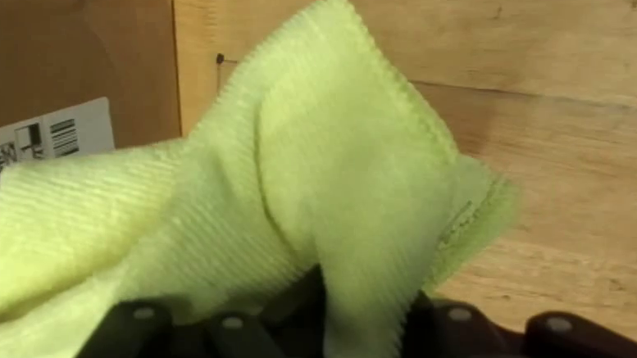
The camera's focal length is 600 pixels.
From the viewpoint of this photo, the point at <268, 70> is 149 mm away.
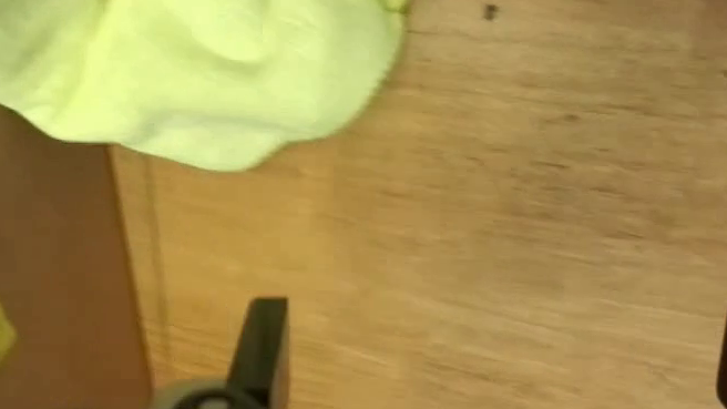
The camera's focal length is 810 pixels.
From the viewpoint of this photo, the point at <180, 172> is 356 mm away.
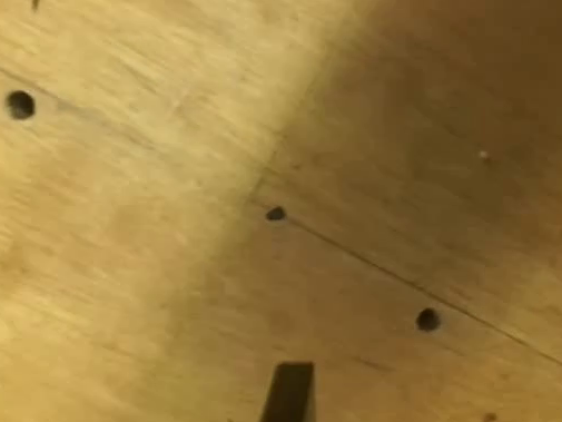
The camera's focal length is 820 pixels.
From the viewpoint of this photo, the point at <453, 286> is 300 mm away.
